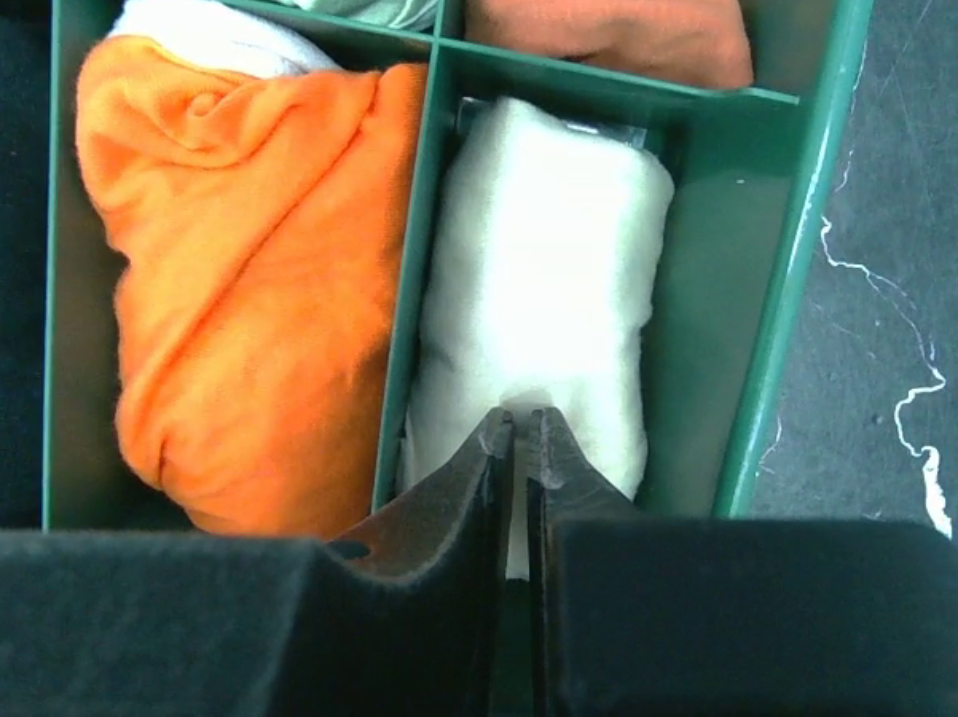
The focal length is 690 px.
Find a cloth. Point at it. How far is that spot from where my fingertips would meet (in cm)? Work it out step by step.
Where the fingertips would meet: at (519, 423), depth ≈ 14.9 cm
Cloth: at (247, 166), depth ≈ 11.7 cm
Forward = object depth - fingertip depth = 11.7 - 14.9 = -3.2 cm
Right of the fingertips ≈ -4.5 cm
Down from the fingertips ≈ -4.7 cm
Total distance = √(forward² + right² + down²) = √((-3.2)² + (-4.5)² + (-4.7)²) = 7.3 cm
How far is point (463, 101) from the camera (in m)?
0.143
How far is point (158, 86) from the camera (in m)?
0.112
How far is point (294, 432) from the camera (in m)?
0.137
